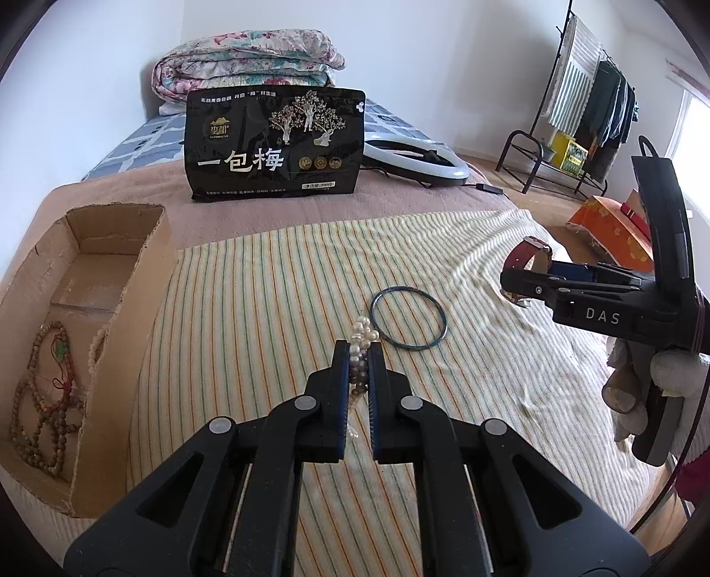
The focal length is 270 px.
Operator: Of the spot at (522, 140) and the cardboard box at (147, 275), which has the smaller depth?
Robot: The cardboard box at (147, 275).
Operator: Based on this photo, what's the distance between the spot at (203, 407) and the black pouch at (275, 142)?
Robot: Approximately 302 mm.
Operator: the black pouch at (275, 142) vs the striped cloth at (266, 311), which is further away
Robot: The black pouch.
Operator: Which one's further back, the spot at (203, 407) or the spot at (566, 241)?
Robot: The spot at (566, 241).
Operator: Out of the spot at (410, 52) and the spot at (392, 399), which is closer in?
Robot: The spot at (392, 399).
